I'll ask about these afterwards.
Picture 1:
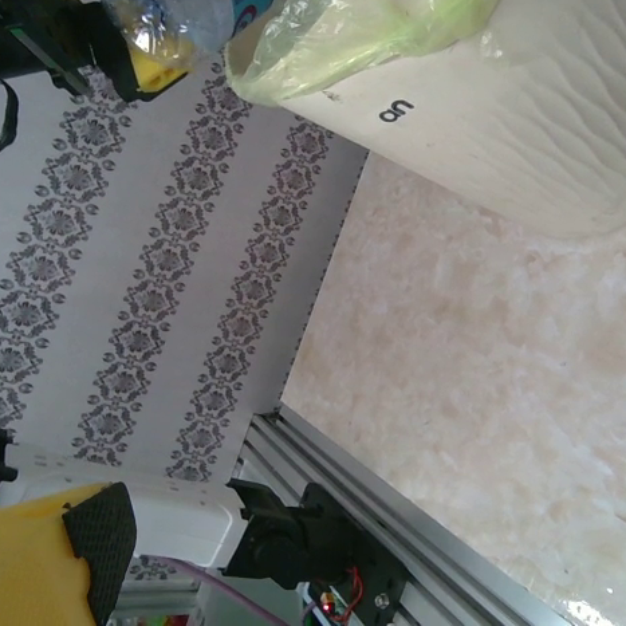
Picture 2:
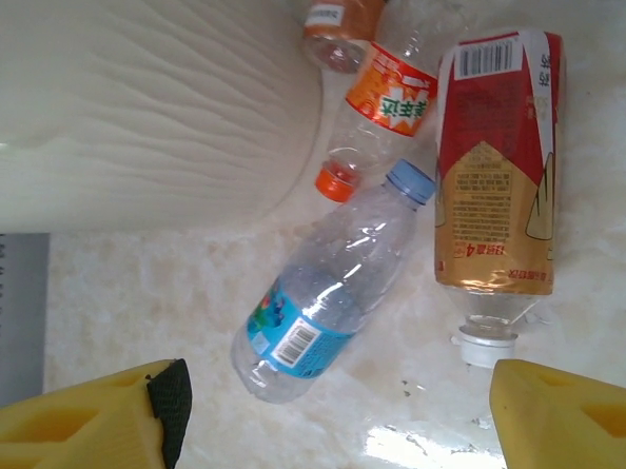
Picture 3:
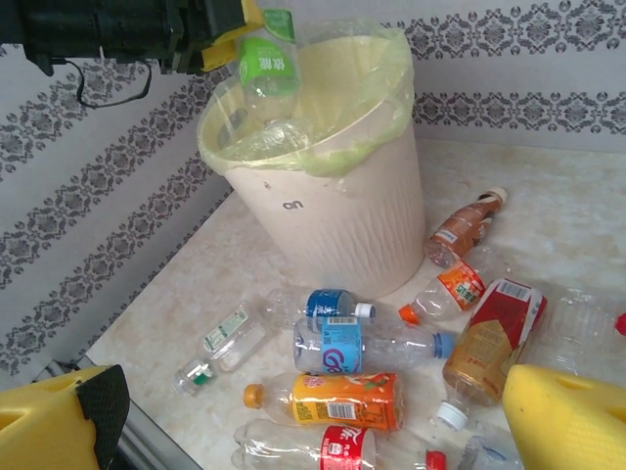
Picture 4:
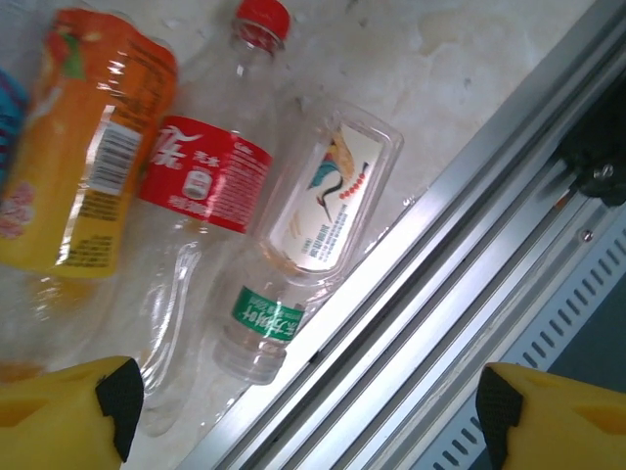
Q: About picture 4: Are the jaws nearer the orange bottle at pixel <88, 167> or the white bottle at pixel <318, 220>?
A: That's the white bottle.
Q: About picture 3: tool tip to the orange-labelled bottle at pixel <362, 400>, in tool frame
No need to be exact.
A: The orange-labelled bottle at pixel <362, 400> is 6 centimeters right, 28 centimeters down and 24 centimeters forward.
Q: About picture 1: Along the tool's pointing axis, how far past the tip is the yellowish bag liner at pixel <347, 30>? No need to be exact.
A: 21 centimeters ahead.
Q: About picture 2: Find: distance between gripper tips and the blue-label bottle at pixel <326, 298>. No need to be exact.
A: Around 18 centimeters to the blue-label bottle at pixel <326, 298>.
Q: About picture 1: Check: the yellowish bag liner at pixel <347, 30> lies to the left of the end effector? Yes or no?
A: Yes.
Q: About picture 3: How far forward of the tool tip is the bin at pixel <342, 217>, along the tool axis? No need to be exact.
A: Estimated 34 centimeters.
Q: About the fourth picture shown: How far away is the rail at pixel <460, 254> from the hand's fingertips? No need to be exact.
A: About 23 centimeters from the rail at pixel <460, 254>.
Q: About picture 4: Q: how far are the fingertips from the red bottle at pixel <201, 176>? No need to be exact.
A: About 12 centimeters from the red bottle at pixel <201, 176>.
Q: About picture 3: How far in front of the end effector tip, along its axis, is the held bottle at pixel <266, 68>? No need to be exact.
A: I'd say 36 centimeters.
